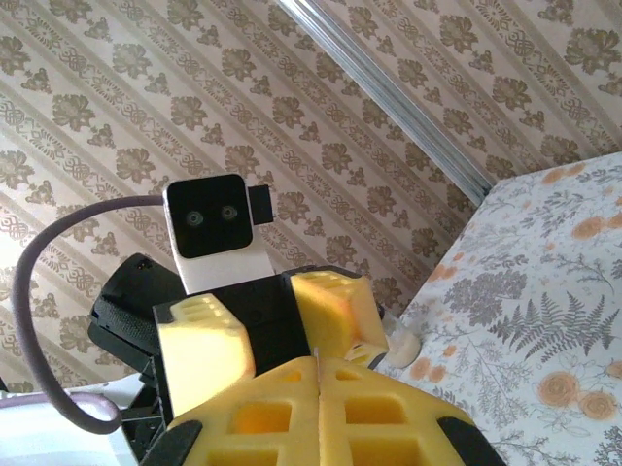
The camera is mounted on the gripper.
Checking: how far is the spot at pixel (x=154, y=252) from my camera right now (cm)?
Its depth is about 70.6 cm.
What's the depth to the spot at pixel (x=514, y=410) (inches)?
Approximately 15.9 in.
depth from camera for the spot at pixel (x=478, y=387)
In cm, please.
About 46.4 cm from the camera.
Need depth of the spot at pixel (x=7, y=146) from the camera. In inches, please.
Its depth is about 25.7 in.
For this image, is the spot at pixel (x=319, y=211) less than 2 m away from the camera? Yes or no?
yes
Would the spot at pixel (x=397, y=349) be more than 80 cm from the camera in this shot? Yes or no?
no
